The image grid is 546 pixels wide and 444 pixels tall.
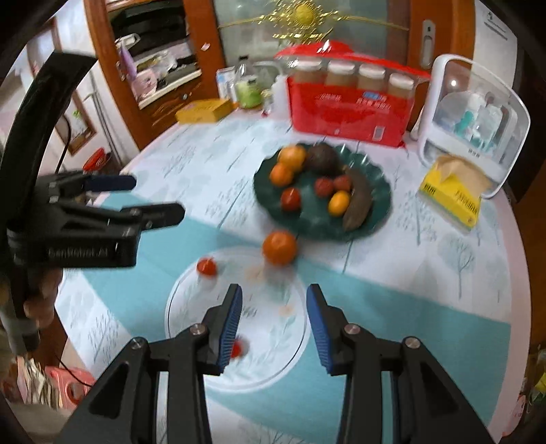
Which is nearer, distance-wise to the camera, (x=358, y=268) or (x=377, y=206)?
(x=358, y=268)

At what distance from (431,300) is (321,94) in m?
0.434

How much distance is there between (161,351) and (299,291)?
0.217 metres

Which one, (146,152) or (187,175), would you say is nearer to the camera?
(187,175)

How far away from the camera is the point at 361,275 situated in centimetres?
26.9

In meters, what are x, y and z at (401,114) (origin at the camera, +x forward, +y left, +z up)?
(0.339, -0.280, 0.263)

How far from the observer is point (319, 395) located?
0.619ft

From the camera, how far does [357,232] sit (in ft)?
0.905

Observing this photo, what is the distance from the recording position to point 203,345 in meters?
0.074

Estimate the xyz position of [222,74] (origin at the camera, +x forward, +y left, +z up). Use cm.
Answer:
(55.7, 18.0, 56.3)

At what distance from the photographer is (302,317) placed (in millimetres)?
247

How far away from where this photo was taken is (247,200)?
14.41 inches

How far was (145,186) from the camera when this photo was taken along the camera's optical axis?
0.435 m

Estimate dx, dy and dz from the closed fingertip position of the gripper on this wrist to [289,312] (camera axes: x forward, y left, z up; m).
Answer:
(0.123, -0.018, -0.062)

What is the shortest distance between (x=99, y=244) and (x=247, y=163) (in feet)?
1.268

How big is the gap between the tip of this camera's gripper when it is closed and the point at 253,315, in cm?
14.5

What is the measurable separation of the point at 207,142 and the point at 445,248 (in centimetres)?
59.8

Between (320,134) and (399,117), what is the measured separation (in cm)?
20.1

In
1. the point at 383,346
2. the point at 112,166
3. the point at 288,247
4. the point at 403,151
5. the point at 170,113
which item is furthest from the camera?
the point at 170,113

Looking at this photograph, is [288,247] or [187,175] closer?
[288,247]

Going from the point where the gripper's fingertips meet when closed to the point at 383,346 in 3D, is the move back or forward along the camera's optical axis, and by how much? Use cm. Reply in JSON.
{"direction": "back", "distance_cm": 5.9}

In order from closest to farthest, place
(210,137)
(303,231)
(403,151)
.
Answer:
(303,231)
(403,151)
(210,137)

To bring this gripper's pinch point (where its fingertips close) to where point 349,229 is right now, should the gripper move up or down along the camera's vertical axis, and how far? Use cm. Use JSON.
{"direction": "up", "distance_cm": 4.5}

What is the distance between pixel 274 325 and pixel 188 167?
0.399 metres

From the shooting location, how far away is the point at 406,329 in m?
0.216

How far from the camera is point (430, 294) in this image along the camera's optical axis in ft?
0.770

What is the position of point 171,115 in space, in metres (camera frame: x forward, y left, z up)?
(1.277, 0.786, 0.918)
